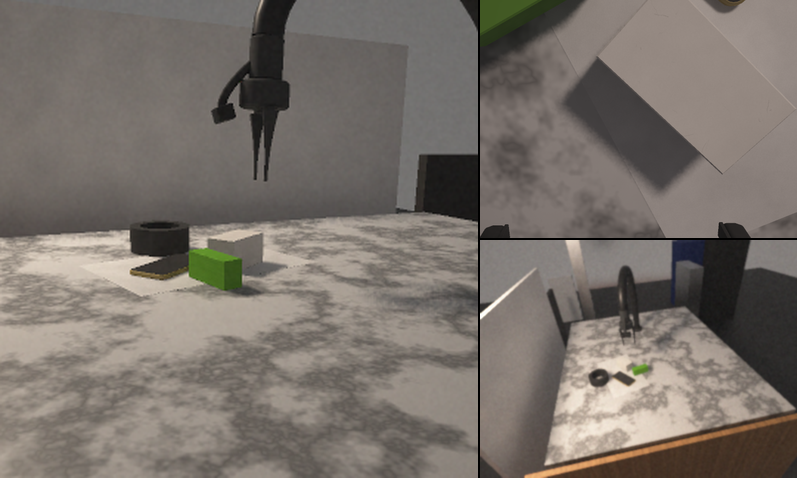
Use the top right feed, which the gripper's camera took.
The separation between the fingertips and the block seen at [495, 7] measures 0.143 m.
